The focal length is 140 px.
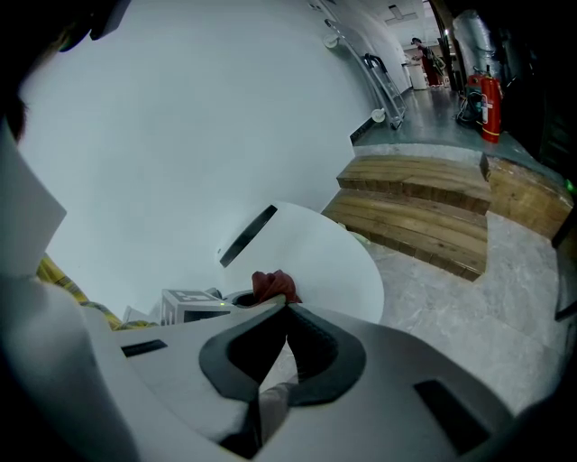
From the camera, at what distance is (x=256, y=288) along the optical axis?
0.241 m

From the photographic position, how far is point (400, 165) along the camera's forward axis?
2.307 ft

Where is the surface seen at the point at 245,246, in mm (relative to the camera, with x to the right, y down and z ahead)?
(-155, 44, 481)

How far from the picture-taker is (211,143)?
498mm

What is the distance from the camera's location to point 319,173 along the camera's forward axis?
0.891 meters

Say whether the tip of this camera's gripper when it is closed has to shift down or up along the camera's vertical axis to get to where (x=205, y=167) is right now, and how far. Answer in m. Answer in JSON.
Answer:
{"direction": "up", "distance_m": 0.355}

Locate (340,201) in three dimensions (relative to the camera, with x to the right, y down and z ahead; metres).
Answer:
(0.388, -0.247, 0.966)

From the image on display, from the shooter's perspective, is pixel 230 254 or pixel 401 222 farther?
pixel 401 222

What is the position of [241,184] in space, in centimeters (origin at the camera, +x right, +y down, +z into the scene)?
(-23.6, -25.1, 63.8)

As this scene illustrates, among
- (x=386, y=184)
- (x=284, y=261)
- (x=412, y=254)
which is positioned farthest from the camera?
(x=386, y=184)

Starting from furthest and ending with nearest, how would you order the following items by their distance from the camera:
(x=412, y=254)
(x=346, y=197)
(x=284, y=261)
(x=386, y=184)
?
(x=346, y=197)
(x=386, y=184)
(x=412, y=254)
(x=284, y=261)

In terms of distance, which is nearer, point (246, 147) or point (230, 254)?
point (230, 254)

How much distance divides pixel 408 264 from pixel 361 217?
1.232 ft

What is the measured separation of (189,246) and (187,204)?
0.673ft

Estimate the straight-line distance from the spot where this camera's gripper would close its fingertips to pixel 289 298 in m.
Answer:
0.165

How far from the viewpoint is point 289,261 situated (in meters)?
0.374

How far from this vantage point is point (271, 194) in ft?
2.453

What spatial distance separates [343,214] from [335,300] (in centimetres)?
72.8

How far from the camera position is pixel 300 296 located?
30.0 cm

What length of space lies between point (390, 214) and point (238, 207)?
844 mm

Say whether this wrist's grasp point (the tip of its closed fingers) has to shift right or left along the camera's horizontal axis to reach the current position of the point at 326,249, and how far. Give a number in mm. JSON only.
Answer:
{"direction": "right", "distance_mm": 106}

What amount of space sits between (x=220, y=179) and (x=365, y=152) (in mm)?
1133

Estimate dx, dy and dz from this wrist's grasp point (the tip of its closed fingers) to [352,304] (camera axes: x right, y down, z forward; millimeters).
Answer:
(136, 86, 133)

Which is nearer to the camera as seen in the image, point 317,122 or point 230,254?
point 230,254

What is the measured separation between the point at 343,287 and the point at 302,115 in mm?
943

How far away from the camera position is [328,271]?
30.8cm

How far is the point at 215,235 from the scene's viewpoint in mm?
637
